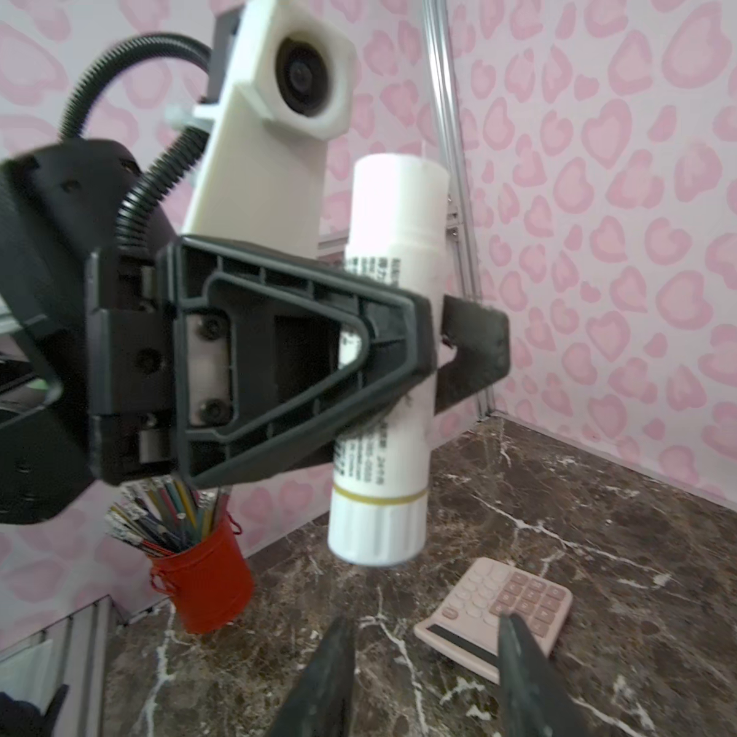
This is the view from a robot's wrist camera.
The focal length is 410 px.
Scanning sideways across the image, starting from which edge, left or right, would the pink calculator turn up later?
Left.
With the gripper at the image centre, which of its sides is less likely to bump the pink calculator, right or left?
Left.
